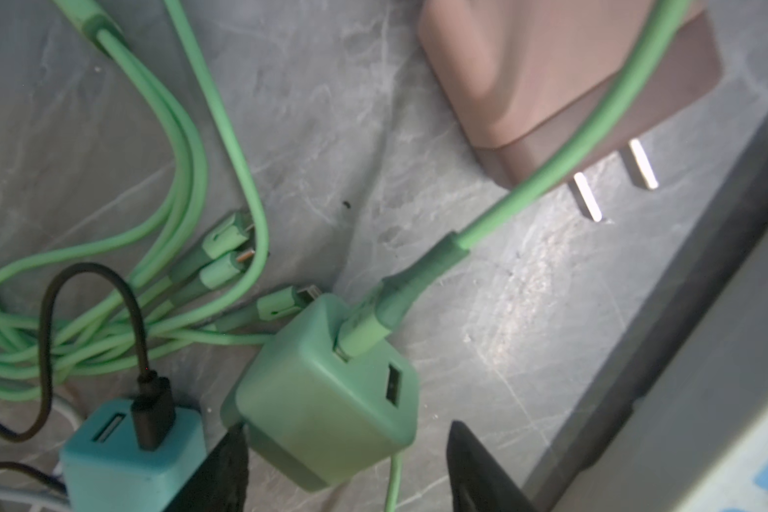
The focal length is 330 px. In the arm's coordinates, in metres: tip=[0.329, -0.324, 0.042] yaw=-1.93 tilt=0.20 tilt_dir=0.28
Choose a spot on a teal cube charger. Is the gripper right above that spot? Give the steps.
Teal cube charger: at (129, 474)
Going straight down, the gripper lands at: (346, 443)
Error right in the picture ~ -0.071 m
Error up in the picture ~ -0.018 m
Picture right, in the arm's axes = (cos(yaw), sin(yaw)) = (cos(-1.93), sin(-1.93)) = (-0.352, -0.936)
Picture up, in the arm's axes = (-sin(yaw), cos(yaw)) = (0.936, -0.352)
Move = error right * picture right + error up * picture up = -0.071 * (-0.352, -0.936) + (-0.018) * (0.936, -0.352) = (0.008, 0.073) m
Target = tip + move = (0.329, -0.324) + (0.008, 0.073) = (0.337, -0.251) m
Distance to move = sqrt(0.008**2 + 0.073**2) = 0.073 m
Lined up (within 0.02 m)? 0.073 >= 0.02, so no
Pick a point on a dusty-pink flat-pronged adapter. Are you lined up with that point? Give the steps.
Dusty-pink flat-pronged adapter: at (502, 66)
Going straight down, the gripper lands at: (346, 443)
Error right in the picture ~ 0.031 m
Error up in the picture ~ 0.090 m
Picture right, in the arm's axes = (cos(yaw), sin(yaw)) = (cos(-1.93), sin(-1.93)) = (-0.352, -0.936)
Picture up, in the arm's axes = (-sin(yaw), cos(yaw)) = (0.936, -0.352)
Move = error right * picture right + error up * picture up = 0.031 * (-0.352, -0.936) + 0.090 * (0.936, -0.352) = (0.073, -0.061) m
Target = tip + move = (0.329, -0.324) + (0.073, -0.061) = (0.402, -0.385) m
Distance to move = sqrt(0.073**2 + (-0.061)**2) = 0.095 m
Lined up (within 0.02 m)? 0.095 >= 0.02, so no
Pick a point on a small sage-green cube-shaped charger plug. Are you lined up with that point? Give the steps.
Small sage-green cube-shaped charger plug: at (324, 408)
Going straight down, the gripper lands at: (346, 443)
Error right in the picture ~ -0.005 m
Error up in the picture ~ 0.018 m
Picture right, in the arm's axes = (cos(yaw), sin(yaw)) = (cos(-1.93), sin(-1.93)) = (-0.352, -0.936)
Picture up, in the arm's axes = (-sin(yaw), cos(yaw)) = (0.936, -0.352)
Move = error right * picture right + error up * picture up = -0.005 * (-0.352, -0.936) + 0.018 * (0.936, -0.352) = (0.019, -0.002) m
Target = tip + move = (0.329, -0.324) + (0.019, -0.002) = (0.348, -0.326) m
Distance to move = sqrt(0.019**2 + (-0.002)**2) = 0.019 m
Lined up (within 0.02 m)? 0.019 < 0.02, so yes
